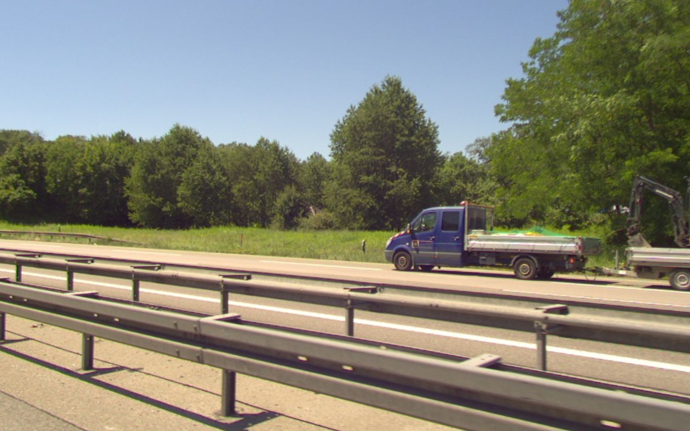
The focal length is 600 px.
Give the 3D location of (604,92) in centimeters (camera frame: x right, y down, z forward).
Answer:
(1091, -507, 2632)

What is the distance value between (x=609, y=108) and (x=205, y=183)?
53.0m

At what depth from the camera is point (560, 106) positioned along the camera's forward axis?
85.0 feet

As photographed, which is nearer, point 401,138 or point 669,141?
point 669,141

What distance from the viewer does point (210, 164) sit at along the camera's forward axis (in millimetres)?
72873

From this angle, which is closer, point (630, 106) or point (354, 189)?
point (630, 106)

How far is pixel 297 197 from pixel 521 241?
47243 millimetres

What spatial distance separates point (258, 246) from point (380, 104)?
22233 millimetres

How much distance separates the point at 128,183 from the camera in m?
73.4

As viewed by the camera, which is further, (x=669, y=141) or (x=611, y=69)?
(x=611, y=69)

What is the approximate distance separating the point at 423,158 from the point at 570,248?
36841mm

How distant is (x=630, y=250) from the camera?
1729cm

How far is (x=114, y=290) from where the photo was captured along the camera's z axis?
12.2 metres

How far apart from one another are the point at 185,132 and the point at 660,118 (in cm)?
5690

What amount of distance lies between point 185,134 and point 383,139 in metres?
30.4

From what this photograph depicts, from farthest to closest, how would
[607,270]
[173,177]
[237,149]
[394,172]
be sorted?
[237,149] > [173,177] > [394,172] > [607,270]

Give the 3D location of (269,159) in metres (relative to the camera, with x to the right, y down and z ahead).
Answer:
(-9.79, -7.06, 77.60)

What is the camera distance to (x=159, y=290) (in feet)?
40.8

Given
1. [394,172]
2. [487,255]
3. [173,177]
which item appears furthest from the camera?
[173,177]

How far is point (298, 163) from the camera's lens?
7952 cm

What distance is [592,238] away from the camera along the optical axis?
1773 cm

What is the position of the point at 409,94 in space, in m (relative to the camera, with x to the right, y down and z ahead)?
(5.98, -11.02, 56.64)

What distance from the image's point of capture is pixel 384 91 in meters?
57.1
